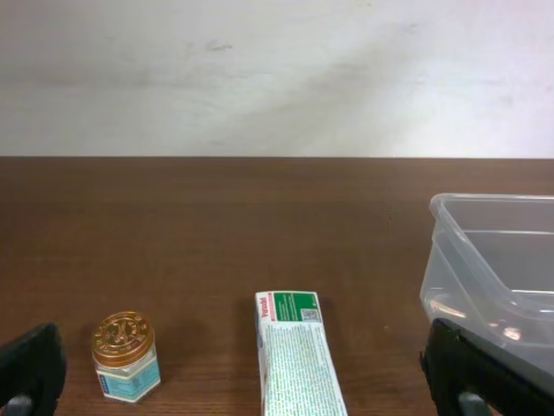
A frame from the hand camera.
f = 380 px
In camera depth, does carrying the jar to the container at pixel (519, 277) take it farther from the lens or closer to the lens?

farther

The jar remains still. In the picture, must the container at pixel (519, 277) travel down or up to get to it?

down

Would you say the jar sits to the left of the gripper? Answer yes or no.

yes

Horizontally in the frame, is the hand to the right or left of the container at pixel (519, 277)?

left

